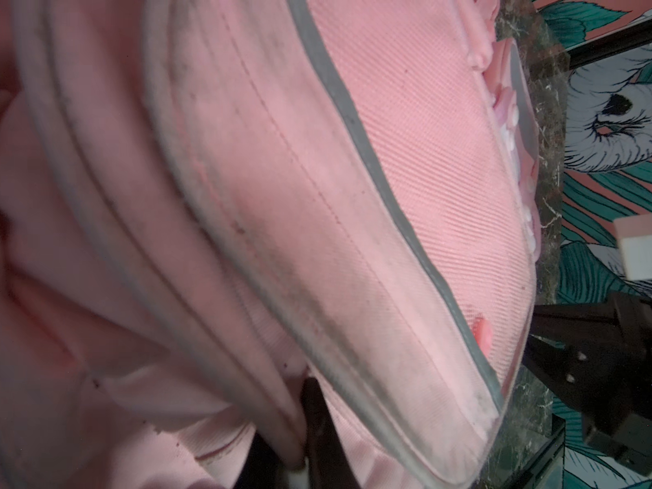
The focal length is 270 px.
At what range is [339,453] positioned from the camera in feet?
0.214

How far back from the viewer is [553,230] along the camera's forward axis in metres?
0.575

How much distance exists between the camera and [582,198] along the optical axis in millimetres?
647

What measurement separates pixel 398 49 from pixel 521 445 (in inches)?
24.76

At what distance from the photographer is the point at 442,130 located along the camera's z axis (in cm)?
11.0

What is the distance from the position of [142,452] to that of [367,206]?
0.302 feet

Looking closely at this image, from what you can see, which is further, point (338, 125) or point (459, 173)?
point (459, 173)

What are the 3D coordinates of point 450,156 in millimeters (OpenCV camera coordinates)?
(47, -32, 113)

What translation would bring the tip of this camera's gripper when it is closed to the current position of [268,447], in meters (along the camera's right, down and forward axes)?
(-0.001, -0.004, -0.030)

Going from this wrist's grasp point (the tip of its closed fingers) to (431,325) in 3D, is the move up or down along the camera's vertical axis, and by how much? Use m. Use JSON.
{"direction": "up", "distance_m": 0.022}

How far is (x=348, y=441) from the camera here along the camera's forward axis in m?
0.107

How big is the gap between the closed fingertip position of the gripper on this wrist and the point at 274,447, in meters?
0.031

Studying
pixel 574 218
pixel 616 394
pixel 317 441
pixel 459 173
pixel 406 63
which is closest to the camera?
pixel 317 441

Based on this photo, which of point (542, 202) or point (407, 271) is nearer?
point (407, 271)

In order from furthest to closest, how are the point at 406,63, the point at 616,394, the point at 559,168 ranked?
the point at 559,168, the point at 616,394, the point at 406,63

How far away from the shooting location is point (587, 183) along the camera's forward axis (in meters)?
0.642

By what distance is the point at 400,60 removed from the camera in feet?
0.294

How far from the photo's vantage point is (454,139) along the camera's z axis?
115 millimetres

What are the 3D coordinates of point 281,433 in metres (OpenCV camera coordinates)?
(-0.011, 0.043, 0.067)

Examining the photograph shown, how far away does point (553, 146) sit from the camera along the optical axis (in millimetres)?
560

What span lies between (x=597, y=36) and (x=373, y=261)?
32.83 inches

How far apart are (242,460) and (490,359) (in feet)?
0.377

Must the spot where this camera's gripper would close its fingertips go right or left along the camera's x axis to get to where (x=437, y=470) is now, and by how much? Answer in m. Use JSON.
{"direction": "right", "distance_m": 0.053}

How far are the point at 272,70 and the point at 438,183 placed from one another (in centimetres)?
7.3

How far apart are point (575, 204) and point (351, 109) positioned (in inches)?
30.73

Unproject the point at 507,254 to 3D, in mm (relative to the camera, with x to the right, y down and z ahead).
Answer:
(88, 4, 148)

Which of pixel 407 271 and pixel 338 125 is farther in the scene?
pixel 407 271
